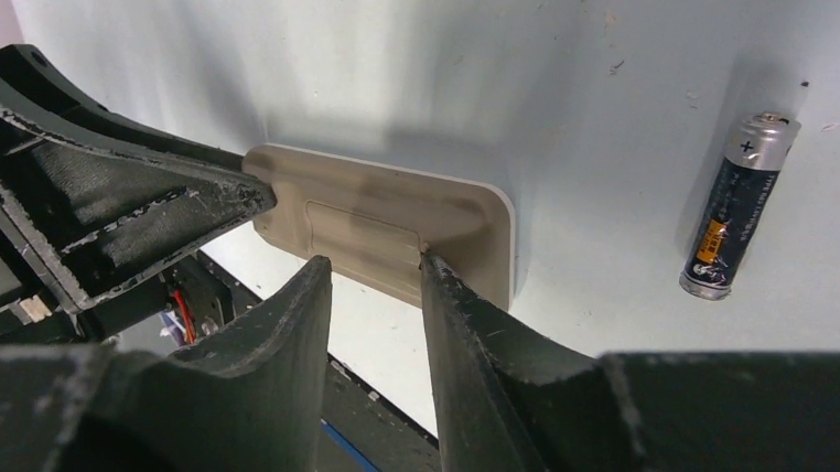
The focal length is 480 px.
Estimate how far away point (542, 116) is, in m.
0.129
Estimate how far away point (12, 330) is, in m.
0.293
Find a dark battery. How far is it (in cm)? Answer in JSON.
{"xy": [761, 138], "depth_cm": 9.2}
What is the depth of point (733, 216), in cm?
9.9
